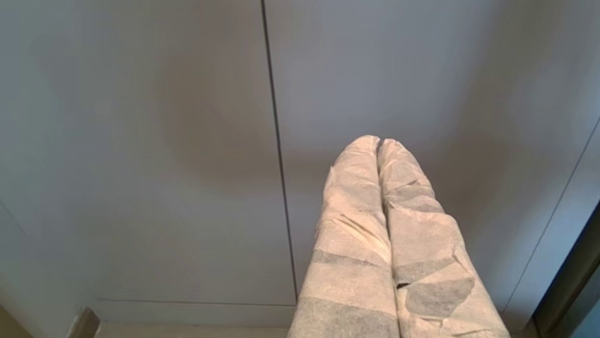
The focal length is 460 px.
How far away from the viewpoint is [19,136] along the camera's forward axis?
0.718 metres

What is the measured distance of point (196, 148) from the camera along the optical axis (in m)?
0.719

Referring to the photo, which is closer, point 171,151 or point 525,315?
point 171,151

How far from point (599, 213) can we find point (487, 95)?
0.371 m

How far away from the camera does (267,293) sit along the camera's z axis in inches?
39.78

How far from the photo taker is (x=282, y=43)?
0.584 m

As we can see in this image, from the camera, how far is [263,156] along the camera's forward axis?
0.725 m

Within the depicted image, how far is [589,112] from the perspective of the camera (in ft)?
2.052

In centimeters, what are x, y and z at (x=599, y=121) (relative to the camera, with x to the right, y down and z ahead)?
(42.7, -6.8, 63.6)

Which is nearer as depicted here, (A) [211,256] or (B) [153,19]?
(B) [153,19]

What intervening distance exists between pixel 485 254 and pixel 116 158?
0.675 m

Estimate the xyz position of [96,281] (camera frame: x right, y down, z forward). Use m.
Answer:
(-0.427, 0.235, 1.002)

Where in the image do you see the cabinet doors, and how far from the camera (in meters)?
[167,95], 0.652 meters

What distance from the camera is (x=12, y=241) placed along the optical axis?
33.55 inches

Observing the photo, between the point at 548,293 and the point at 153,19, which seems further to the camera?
the point at 548,293

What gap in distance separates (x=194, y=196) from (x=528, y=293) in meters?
0.716

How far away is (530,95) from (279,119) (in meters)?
0.348

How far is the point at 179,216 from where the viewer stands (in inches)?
32.97
